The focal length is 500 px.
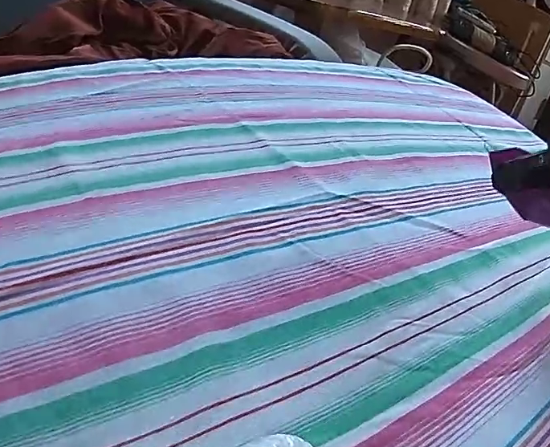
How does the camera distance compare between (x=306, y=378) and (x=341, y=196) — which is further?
(x=341, y=196)

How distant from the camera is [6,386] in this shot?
0.483 ft

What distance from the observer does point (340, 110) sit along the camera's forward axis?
1.561 feet

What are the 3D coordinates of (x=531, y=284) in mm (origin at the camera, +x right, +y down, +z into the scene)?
(182, 32, 314)

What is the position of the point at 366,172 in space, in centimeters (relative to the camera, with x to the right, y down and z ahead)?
(7.0, -4.0, 37.4)

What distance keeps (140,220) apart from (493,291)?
0.704ft

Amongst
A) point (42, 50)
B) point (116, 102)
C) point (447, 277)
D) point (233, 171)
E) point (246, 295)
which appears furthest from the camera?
point (42, 50)

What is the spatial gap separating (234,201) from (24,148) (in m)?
0.139

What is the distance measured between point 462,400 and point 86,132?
280mm

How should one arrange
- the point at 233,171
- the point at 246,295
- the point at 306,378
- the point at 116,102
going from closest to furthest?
the point at 306,378
the point at 246,295
the point at 233,171
the point at 116,102

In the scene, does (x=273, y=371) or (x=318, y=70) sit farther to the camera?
(x=318, y=70)

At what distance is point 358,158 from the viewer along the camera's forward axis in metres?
0.392

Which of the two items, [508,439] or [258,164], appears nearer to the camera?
[508,439]

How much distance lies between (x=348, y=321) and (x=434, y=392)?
52 millimetres

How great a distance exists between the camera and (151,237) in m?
0.239

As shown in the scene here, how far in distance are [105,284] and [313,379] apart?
98mm

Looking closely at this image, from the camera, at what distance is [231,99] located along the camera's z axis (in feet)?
1.392

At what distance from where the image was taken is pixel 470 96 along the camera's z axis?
29.53 inches

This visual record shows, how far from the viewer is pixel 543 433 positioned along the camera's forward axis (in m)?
0.201

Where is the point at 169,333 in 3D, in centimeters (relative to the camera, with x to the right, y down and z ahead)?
(-4.2, 4.4, 19.0)

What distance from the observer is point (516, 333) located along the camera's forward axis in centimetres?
26.1

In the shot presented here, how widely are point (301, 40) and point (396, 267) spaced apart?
1.890 feet

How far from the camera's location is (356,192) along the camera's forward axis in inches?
13.37
